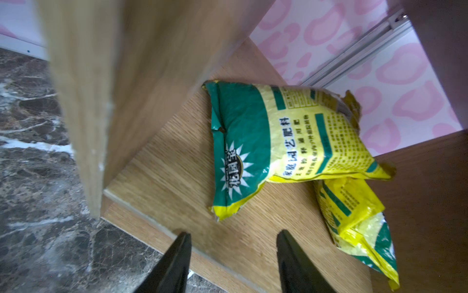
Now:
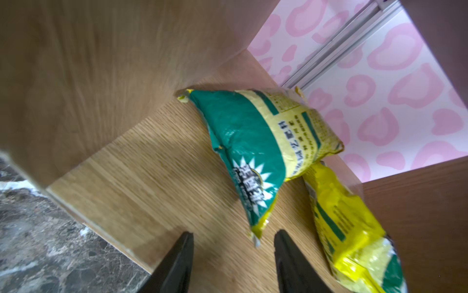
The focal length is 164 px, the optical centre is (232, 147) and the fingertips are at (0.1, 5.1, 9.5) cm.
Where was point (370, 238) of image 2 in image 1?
[372, 212]
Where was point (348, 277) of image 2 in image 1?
[350, 244]
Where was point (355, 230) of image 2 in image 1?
[360, 206]
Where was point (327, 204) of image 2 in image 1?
[334, 185]
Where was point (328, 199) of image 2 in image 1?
[336, 182]
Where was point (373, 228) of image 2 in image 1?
[375, 204]
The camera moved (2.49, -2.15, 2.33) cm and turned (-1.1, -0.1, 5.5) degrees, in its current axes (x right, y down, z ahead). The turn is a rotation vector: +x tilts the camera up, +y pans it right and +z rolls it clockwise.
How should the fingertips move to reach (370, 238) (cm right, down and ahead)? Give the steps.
Match in image 1: (372, 212)
Lens distortion: small
With the camera's turn undone = (372, 212) rotated by (1.1, 0.1, -5.5) degrees = (377, 195)
Disparity in y = 195 - 238 = -43 px
Pixels from centre = 195 - 147 = 48 px
Depth = (focal length * move down - pixels from centre * move ahead) / disparity = (164 * (-2.15) - 48 * 2.33) / (-43) = (-352.6 - 111.84) / (-43) = -464.44 / (-43) = 10.8 cm
Right of the camera ~ 9.2 cm
Down from the camera ~ 5.6 cm
From the fingertips = (right, down, depth) - fingertips = (9.2, 5.6, 10.8) - (0.1, 5.1, 9.5) = (9.1, 0.5, 1.3) cm
Between the fingers? no
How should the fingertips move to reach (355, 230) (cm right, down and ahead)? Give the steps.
Match in image 1: (360, 206)
Lens distortion: small
With the camera's turn undone = (360, 206) rotated by (1.1, 0.1, -5.5) degrees = (365, 190)
Disparity in y = 190 - 230 = -40 px
Pixels from centre = 190 - 147 = 43 px
Depth = (focal length * move down - pixels from centre * move ahead) / disparity = (164 * (-2.15) - 43 * 2.33) / (-40) = (-352.6 - 100.19) / (-40) = -452.79 / (-40) = 11.3 cm
Right of the camera ~ 8.5 cm
Down from the camera ~ 5.3 cm
From the fingertips = (right, down, depth) - fingertips = (8.5, 5.3, 11.3) - (0.1, 5.1, 9.5) = (8.4, 0.2, 1.8) cm
Between the fingers? no
